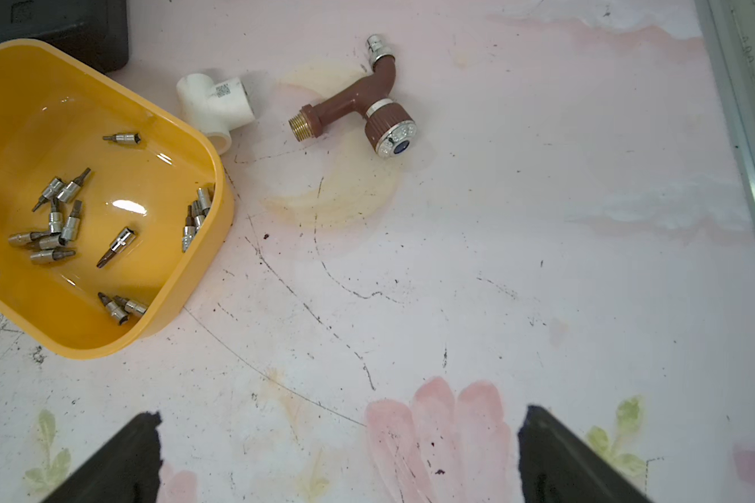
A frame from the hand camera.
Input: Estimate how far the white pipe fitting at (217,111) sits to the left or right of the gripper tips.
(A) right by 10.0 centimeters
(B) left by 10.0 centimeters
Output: B
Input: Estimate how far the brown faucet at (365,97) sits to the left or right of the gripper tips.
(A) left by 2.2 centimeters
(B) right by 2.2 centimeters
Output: B
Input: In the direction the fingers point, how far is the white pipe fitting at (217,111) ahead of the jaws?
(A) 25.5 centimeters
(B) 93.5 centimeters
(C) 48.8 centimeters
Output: A
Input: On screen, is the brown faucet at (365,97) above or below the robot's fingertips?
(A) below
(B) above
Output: B
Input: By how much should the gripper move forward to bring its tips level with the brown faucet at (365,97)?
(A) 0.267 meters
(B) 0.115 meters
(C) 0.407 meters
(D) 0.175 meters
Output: A
